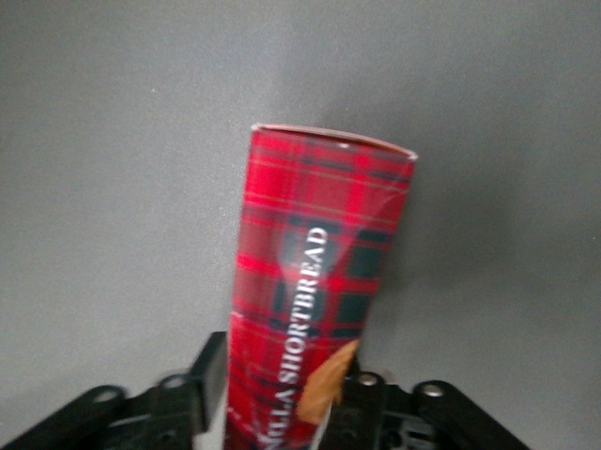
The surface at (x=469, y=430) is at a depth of 8.9 cm.
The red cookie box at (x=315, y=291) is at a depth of 10.7 cm.
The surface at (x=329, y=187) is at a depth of 10.1 cm.
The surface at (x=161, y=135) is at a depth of 19.1 cm.
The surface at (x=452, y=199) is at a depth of 18.6 cm.
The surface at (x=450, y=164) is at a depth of 18.3 cm.
